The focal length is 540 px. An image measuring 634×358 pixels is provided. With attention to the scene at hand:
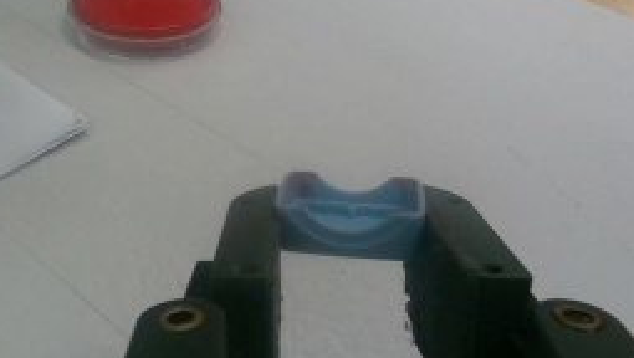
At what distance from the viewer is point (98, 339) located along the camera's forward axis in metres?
0.156

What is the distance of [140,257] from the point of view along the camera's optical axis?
0.180m

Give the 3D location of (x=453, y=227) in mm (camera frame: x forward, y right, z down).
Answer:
(81, 20, 7)

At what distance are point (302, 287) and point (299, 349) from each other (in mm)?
23

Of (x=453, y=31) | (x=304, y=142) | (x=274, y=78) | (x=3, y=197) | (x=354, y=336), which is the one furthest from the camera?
(x=453, y=31)

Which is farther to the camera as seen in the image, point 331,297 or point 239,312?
point 331,297

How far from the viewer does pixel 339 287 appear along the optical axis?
0.600 ft

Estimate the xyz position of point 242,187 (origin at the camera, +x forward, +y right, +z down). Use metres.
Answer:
(0.212, -0.030, 0.004)

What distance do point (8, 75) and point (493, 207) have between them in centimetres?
22.1

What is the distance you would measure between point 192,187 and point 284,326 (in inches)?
2.75

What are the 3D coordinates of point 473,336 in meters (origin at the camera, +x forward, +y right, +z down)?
(0.072, 0.021, 0.021)

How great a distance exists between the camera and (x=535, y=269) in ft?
0.659

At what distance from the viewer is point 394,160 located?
9.34 inches

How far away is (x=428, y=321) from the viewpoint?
0.086 meters

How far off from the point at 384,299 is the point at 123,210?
0.324 ft

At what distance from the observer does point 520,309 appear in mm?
71

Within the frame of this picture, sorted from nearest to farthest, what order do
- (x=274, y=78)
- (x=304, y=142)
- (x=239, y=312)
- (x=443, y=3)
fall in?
(x=239, y=312) < (x=304, y=142) < (x=274, y=78) < (x=443, y=3)

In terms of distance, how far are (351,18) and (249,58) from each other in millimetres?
80

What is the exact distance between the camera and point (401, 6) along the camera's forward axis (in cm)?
34.9

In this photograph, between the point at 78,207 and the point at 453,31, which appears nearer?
the point at 78,207

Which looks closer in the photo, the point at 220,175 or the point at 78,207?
the point at 78,207

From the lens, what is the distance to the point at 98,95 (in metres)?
0.243

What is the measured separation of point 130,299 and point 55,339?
0.079 feet
